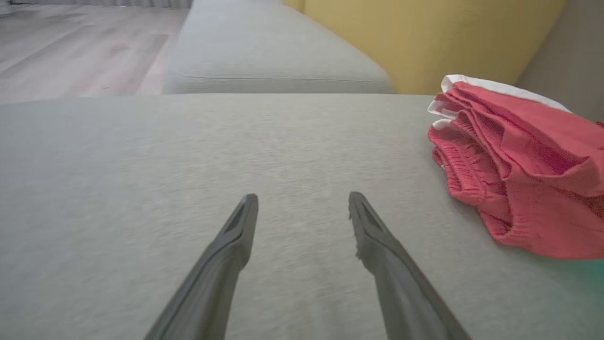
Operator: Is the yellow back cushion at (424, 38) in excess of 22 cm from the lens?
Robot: Yes.
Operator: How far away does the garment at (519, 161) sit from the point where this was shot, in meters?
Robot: 0.148 m.
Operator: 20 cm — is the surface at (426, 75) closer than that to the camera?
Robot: No.
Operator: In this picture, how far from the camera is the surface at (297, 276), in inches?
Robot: 5.3 in.
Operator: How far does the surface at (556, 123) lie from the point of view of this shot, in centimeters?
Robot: 16.1 cm.
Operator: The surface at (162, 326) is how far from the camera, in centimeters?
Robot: 5.2 cm.
